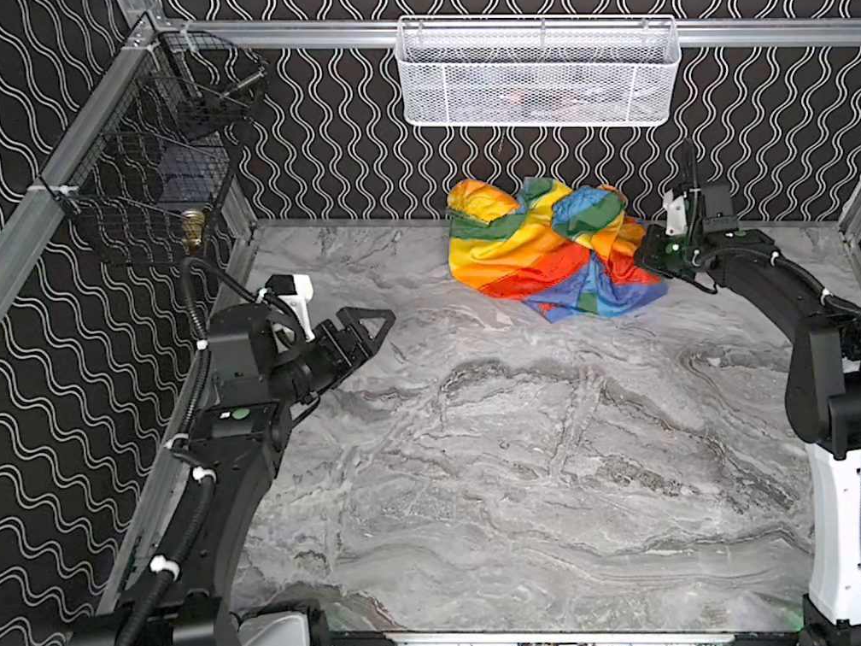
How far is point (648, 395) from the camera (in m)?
0.995
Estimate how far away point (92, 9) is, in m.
0.832
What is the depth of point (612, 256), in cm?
104.4
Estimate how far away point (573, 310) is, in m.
1.083
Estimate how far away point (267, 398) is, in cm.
64.2
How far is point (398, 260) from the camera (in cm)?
117.3
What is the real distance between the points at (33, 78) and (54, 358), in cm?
32.1
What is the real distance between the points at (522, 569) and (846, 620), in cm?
38.0
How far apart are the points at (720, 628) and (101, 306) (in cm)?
90.0
